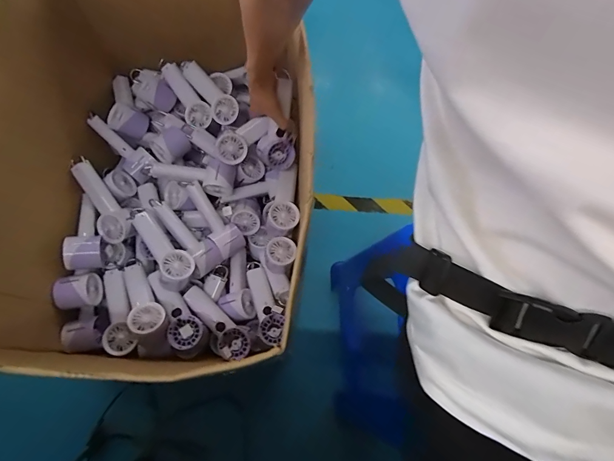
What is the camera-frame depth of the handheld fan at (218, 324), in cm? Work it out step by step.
Edge pixels: (183, 296), (247, 355)
Actual size parallel to the image plane: about 17.6 cm
Apparent size = sqrt((247 - 183)^2 + (355 - 296)^2) = 87 px
Focal length: about 350 px
Depth = focal length * actual size / apparent size = 350 * 17.6 / 87 = 70.8 cm
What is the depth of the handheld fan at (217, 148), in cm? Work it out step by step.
Edge pixels: (185, 123), (246, 157)
Actual size parallel to the image plane: about 14.9 cm
Apparent size = sqrt((246 - 185)^2 + (157 - 123)^2) = 70 px
Depth = focal length * actual size / apparent size = 350 * 14.9 / 70 = 74.5 cm
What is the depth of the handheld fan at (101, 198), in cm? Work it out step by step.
Edge pixels: (82, 157), (120, 242)
Actual size parallel to the image plane: about 19.3 cm
Apparent size = sqrt((120 - 82)^2 + (242 - 157)^2) = 93 px
Depth = focal length * actual size / apparent size = 350 * 19.3 / 93 = 72.6 cm
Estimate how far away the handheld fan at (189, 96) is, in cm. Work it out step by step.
Edge pixels: (171, 63), (205, 129)
Actual size parallel to the image plane: about 17.0 cm
Apparent size = sqrt((205 - 171)^2 + (129 - 63)^2) = 74 px
Depth = focal length * actual size / apparent size = 350 * 17.0 / 74 = 80.4 cm
